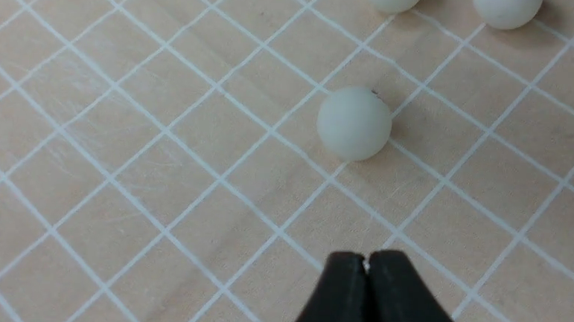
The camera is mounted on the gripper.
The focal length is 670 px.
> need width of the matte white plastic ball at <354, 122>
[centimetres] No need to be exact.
4
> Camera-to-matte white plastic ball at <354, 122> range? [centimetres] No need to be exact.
35
